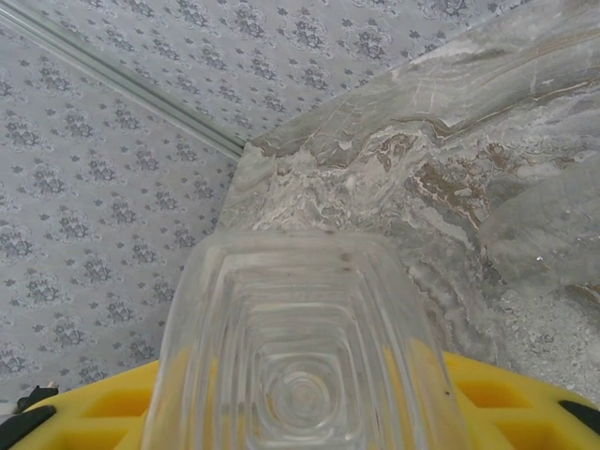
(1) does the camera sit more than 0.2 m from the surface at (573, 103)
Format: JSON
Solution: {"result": true}
